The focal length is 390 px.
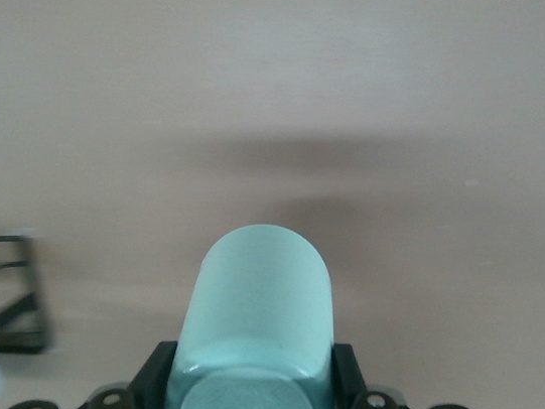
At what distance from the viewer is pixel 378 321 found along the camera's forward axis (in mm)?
377

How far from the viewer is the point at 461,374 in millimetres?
385

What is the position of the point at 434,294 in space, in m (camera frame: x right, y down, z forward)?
(0.155, 0.086, 0.365)

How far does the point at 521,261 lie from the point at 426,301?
0.305 feet

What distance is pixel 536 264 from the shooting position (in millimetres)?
349

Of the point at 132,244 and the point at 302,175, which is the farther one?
the point at 132,244

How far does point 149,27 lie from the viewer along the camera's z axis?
1.070 feet

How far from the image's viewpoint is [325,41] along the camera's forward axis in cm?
31.7

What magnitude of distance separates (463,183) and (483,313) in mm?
133

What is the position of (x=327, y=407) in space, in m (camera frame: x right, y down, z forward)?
(0.018, 0.066, 0.123)

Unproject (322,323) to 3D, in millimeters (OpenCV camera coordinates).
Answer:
(19, 45, 146)

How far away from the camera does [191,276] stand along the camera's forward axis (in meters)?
0.38

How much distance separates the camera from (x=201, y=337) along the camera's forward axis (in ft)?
0.41

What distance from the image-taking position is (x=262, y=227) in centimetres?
19.2

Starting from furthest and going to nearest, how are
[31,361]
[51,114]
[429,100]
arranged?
[31,361] > [51,114] > [429,100]

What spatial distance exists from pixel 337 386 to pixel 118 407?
0.07 metres

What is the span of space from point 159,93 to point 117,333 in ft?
0.82

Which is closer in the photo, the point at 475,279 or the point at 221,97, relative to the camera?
the point at 221,97

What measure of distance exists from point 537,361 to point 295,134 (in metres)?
0.33

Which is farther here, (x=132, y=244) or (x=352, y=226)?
(x=132, y=244)

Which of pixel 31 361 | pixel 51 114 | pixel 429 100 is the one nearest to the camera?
pixel 429 100

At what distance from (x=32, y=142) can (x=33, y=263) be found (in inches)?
4.80

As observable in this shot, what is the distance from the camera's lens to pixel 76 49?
336mm
